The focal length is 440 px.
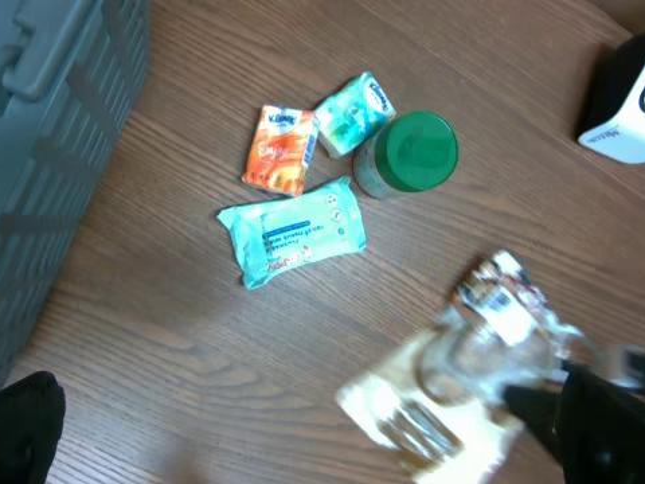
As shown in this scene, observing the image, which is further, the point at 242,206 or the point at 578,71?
the point at 578,71

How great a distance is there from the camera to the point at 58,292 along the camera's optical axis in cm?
36.7

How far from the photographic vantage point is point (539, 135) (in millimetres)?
496

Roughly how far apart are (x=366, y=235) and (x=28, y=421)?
378mm

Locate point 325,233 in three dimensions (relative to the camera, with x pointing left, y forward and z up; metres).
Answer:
(-0.003, 0.414, 0.008)

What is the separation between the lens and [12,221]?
0.599 ft

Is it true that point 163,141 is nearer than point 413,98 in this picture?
Yes

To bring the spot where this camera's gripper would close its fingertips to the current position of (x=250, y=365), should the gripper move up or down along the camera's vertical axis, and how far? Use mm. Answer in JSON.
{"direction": "down", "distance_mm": 83}

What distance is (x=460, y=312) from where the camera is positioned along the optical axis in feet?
1.544

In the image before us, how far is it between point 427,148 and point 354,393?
248 mm

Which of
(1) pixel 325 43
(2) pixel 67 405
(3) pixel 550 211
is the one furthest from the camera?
(3) pixel 550 211

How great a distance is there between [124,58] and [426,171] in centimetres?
23.0

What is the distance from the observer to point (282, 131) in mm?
399

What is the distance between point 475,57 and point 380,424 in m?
0.397

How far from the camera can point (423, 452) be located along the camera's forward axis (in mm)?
461

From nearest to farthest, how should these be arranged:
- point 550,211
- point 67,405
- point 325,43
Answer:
1. point 67,405
2. point 325,43
3. point 550,211

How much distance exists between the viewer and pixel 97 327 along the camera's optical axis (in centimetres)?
37.6

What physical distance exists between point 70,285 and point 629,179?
24.14 inches

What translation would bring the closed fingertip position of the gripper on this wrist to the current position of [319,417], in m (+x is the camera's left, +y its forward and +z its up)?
(-0.003, 0.336, -0.139)

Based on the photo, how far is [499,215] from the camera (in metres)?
0.483

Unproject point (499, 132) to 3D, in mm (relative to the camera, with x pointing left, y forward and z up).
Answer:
(-190, 482, 118)

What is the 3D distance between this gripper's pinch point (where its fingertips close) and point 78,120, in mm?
193

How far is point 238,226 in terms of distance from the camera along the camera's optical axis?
0.399 meters

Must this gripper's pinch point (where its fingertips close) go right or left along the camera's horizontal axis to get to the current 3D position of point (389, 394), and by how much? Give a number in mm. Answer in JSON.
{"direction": "right", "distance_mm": 74}

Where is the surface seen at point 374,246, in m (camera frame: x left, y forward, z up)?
(-0.051, 0.445, -0.005)

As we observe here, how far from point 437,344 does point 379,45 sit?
31.4 cm

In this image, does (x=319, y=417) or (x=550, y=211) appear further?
(x=550, y=211)
